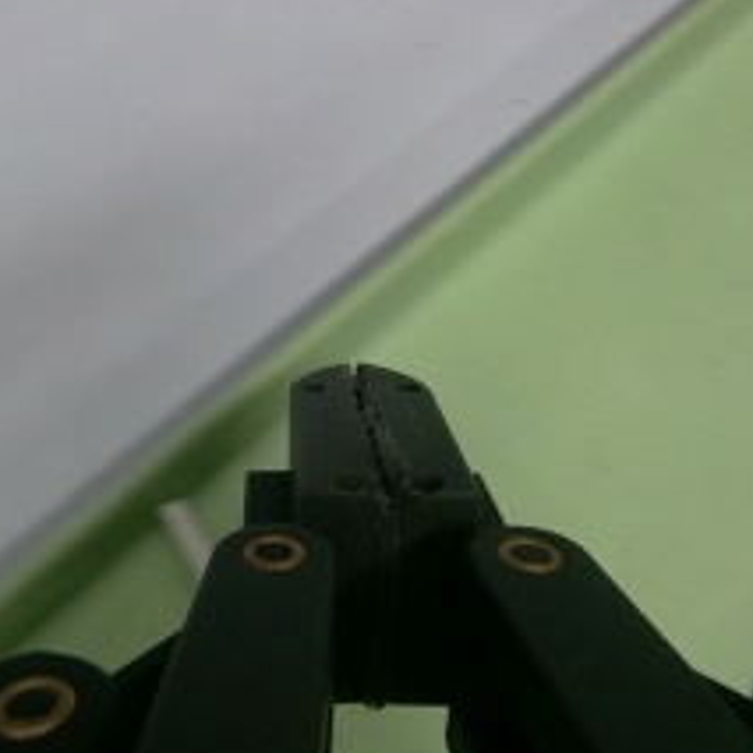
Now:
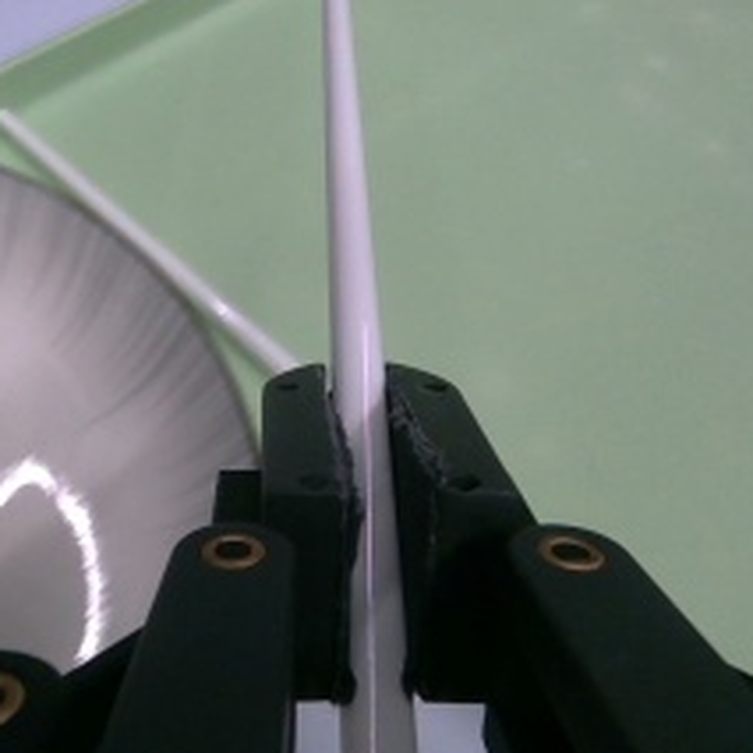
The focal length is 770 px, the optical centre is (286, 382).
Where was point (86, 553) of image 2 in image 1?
out of view
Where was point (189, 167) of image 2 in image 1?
out of view
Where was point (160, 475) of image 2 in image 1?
out of view
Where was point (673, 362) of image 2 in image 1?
out of view
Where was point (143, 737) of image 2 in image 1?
on the gripper
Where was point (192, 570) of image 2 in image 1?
on the gripper
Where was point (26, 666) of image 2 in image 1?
on the gripper
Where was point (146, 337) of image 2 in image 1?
out of view
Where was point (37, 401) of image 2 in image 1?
out of view
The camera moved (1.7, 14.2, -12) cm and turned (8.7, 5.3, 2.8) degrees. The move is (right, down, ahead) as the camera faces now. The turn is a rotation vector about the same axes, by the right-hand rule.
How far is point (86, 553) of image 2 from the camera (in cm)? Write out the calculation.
Match in image 1: out of view, so can't triangulate
Estimated depth ≈ 15.3 cm
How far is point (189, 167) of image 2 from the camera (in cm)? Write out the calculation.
Match in image 1: out of view, so can't triangulate
Estimated depth ≈ 21.5 cm
